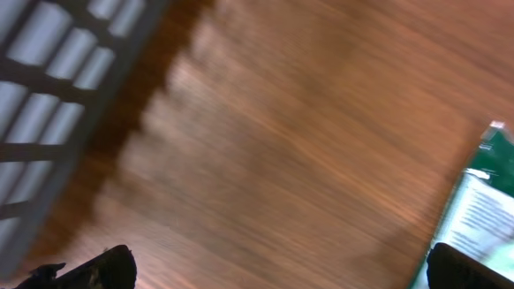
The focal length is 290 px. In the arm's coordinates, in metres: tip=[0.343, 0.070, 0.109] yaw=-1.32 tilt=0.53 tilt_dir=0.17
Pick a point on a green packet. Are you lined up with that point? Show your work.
Green packet: pixel (503, 220)
Where the gripper would land: (274, 215)
Error right in the picture ≈ 0.170 m
Error up in the picture ≈ -0.002 m
Picture right, in the arm's axes = (cos(yaw), sin(yaw)) = (cos(-1.32), sin(-1.32)) = (0.248, -0.969)
Picture up, in the arm's axes = (-sin(yaw), cos(yaw)) = (0.969, 0.248)
Move = error right × picture right + error up × picture up = 0.170 × (0.248, -0.969) + (-0.002) × (0.969, 0.248) = (0.040, -0.165) m
New position = tip + move = (0.343, 0.070) + (0.040, -0.165) = (0.383, -0.095) m
Distance to move = √(0.040² + (-0.165)²) = 0.170 m
Lined up (within 0.02 m)? 0.170 ≥ 0.02, so no
